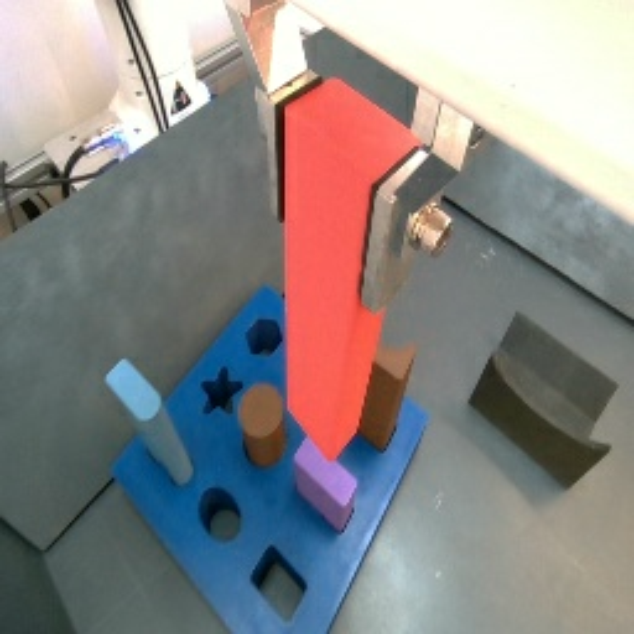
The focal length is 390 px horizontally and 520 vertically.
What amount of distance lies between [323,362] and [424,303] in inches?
15.17

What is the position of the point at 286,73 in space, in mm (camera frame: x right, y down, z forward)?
(-8, -65, 136)

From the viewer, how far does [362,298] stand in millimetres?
143

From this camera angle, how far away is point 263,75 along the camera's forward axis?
12.9 centimetres

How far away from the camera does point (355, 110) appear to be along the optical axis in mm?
134

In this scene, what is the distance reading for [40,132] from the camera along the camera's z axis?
0.811m

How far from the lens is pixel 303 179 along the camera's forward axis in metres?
0.140

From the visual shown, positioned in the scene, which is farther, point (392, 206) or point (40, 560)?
point (40, 560)

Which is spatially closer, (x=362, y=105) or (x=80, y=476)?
(x=362, y=105)

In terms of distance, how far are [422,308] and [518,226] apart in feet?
0.613

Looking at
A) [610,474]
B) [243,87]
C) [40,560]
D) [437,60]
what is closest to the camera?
[437,60]

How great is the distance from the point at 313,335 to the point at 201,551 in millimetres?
240

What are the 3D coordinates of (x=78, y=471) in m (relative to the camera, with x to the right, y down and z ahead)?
(-0.240, 0.118, 0.398)

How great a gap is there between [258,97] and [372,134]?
0.140 ft

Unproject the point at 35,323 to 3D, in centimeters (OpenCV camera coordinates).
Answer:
(-26.9, 0.2, 37.7)

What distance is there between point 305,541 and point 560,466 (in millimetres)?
277

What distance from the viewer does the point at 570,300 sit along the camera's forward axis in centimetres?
53.5

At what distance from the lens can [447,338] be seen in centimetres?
50.8

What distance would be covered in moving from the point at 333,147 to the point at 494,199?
0.550m

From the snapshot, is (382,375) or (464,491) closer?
(382,375)

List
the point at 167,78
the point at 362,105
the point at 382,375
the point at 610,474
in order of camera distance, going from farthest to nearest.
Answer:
the point at 167,78, the point at 610,474, the point at 382,375, the point at 362,105

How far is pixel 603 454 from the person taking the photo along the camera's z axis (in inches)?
14.23

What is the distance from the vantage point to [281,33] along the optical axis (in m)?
0.127
